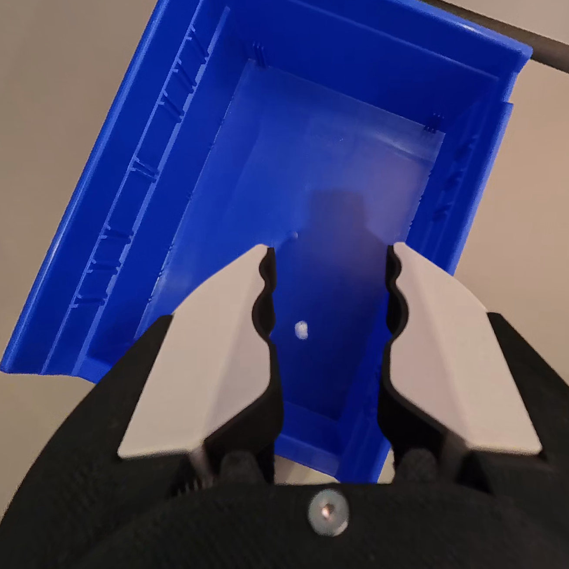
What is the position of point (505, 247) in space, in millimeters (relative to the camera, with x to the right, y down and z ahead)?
(191, -32, 274)

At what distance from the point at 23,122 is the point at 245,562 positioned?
15.57 inches

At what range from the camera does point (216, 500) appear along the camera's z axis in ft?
0.182

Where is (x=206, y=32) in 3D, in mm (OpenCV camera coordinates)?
(-51, -175, 245)

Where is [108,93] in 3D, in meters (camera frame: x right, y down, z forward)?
(-0.148, -0.166, 0.321)

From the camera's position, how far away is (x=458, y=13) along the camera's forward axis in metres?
0.278

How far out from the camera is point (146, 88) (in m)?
0.220

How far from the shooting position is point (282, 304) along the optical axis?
29.8 cm

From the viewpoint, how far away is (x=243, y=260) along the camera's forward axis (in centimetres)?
12.0

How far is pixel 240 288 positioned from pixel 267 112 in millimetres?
243

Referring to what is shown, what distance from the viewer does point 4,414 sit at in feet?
1.093

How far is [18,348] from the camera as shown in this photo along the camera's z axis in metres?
0.220

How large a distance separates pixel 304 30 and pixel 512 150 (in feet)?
0.643

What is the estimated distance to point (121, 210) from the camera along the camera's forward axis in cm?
24.3

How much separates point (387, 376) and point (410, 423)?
0.034 ft

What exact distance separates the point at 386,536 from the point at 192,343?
0.058m

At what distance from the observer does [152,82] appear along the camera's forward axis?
222mm
